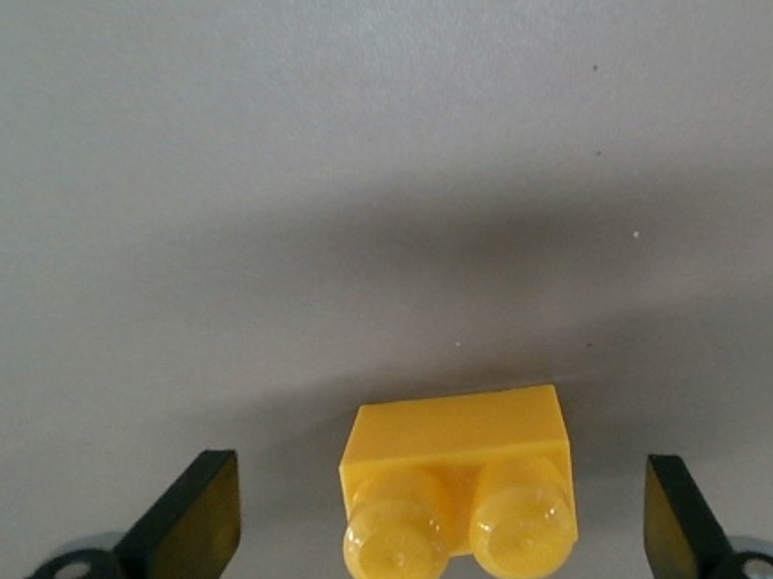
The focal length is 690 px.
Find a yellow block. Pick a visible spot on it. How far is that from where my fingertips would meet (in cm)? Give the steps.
Where the fingertips would meet: at (444, 470), depth ≈ 16.4 cm
Yellow block: at (444, 476), depth ≈ 18.7 cm
Forward = object depth − fingertip depth = 18.7 − 16.4 = 2.3 cm
Right of the fingertips ≈ -0.2 cm
Down from the fingertips ≈ 1.0 cm
Total distance = √(forward² + right² + down²) = √(2.3² + (-0.2)² + 1.0²) = 2.5 cm
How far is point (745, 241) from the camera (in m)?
0.21
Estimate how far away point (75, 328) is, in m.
0.21
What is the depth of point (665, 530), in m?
0.13
